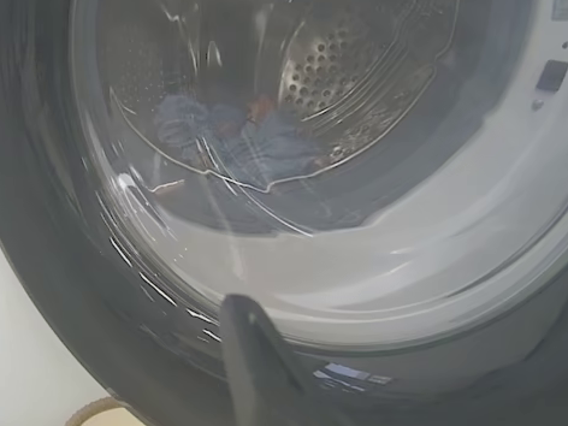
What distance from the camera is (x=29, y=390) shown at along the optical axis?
1.763ft

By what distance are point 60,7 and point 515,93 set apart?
327 mm

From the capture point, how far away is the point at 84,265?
41.8cm

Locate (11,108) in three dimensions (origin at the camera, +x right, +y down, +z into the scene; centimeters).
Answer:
(-17.8, -7.0, 36.6)

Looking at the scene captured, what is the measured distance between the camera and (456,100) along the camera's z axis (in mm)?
478

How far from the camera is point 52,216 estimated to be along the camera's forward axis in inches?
15.97

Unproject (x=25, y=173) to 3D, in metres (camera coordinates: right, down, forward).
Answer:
(-0.177, -0.027, 0.388)

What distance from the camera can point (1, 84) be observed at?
35.7cm

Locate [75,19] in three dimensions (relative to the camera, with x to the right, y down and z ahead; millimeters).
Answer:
(-133, -127, 369)

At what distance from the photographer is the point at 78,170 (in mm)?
404

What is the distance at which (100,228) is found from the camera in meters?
0.42

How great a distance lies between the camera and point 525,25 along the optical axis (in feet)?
1.49

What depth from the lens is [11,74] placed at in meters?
0.36
